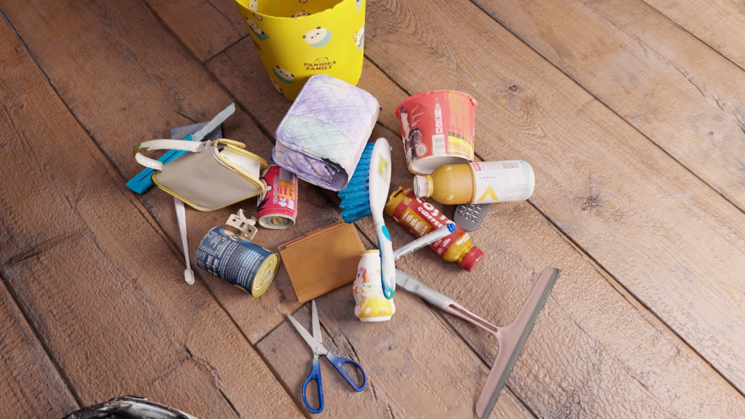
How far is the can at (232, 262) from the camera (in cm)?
85.0
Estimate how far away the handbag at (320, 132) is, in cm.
87.1
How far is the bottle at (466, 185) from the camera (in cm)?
86.1
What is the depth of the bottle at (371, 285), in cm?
82.4
